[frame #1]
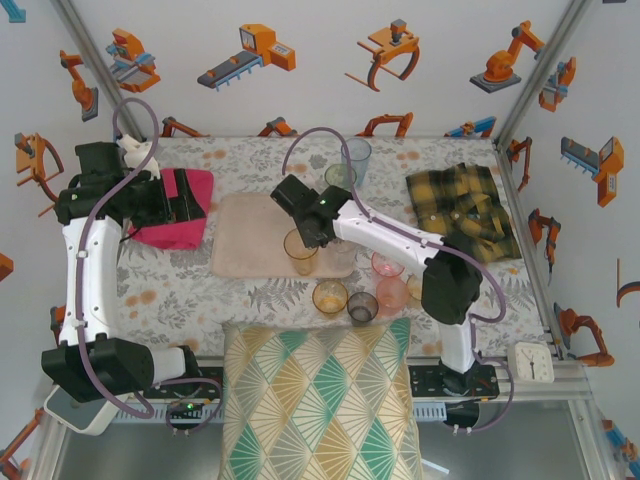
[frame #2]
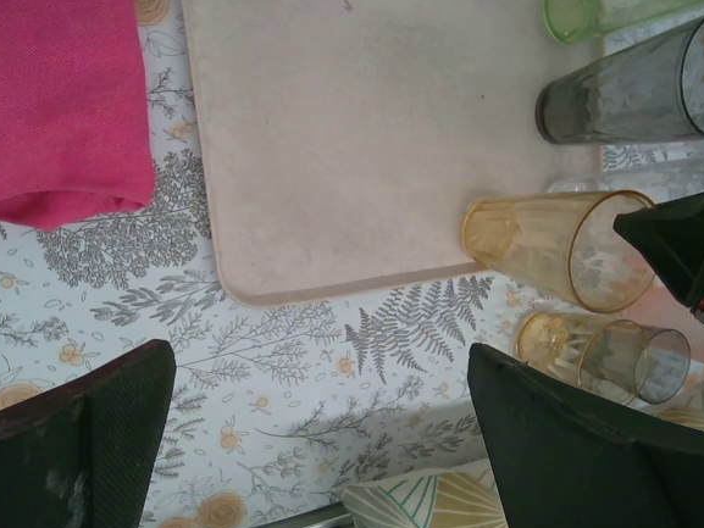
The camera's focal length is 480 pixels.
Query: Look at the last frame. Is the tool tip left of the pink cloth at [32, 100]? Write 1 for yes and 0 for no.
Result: 0
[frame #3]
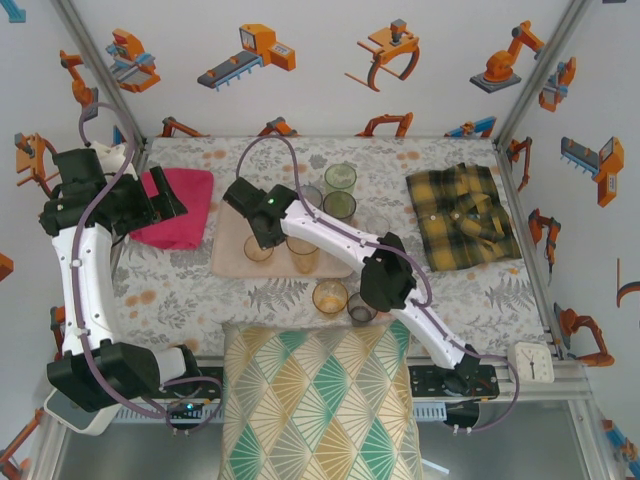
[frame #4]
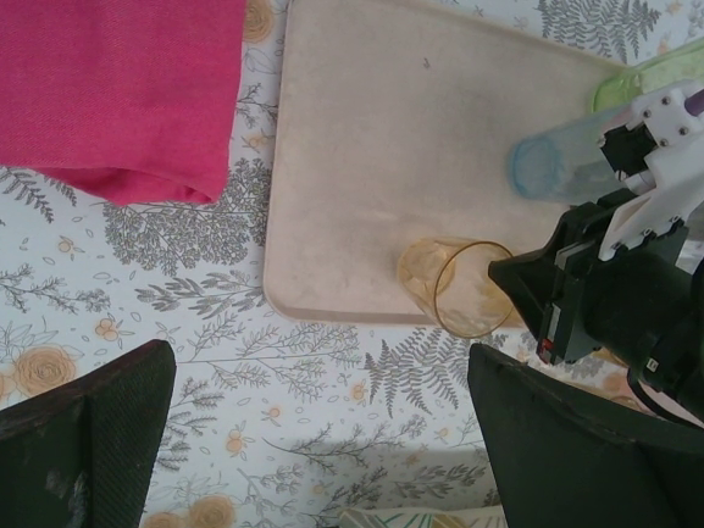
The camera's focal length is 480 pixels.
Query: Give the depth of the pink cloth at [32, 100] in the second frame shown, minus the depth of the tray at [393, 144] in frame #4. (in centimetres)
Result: -13.1
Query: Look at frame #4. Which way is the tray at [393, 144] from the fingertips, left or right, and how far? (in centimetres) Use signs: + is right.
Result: 6.2
